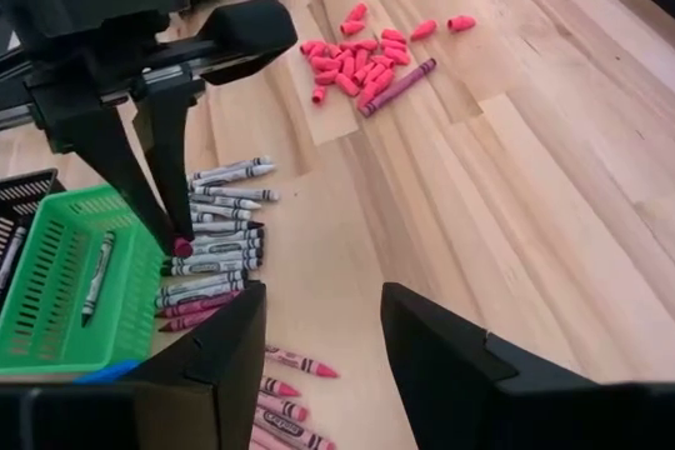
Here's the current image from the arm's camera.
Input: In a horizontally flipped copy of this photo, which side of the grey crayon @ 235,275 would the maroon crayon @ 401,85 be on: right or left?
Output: Left
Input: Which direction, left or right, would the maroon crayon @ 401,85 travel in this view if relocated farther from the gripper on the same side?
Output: Right
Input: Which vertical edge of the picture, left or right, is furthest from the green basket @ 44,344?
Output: Right
